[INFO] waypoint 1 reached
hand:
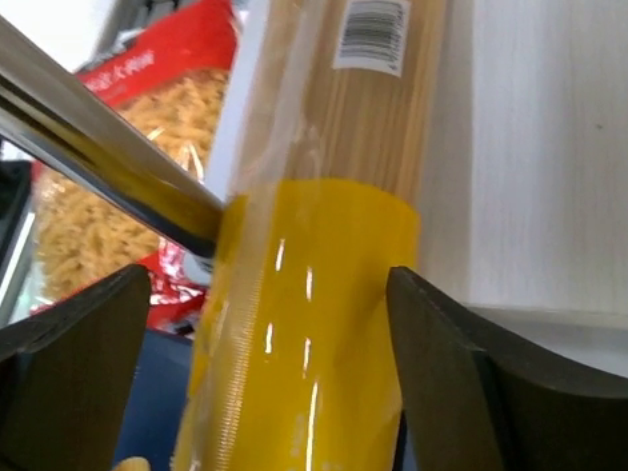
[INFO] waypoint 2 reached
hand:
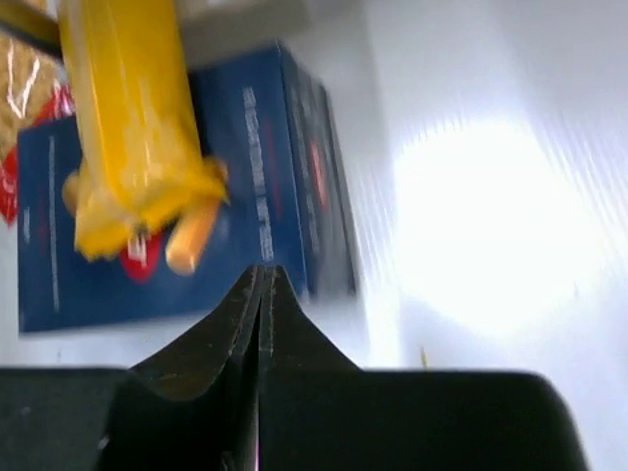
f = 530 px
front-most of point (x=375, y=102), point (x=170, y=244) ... Point (x=170, y=244).
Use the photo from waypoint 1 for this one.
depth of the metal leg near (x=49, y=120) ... 5.2 inches.
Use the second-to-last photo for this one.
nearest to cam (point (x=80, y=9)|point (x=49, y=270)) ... Point (x=49, y=270).
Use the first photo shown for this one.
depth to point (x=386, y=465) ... 5.7 inches.
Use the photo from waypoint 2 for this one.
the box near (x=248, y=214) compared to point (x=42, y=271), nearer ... The box near (x=248, y=214).
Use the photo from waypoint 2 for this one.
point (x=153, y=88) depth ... 10.0 inches.
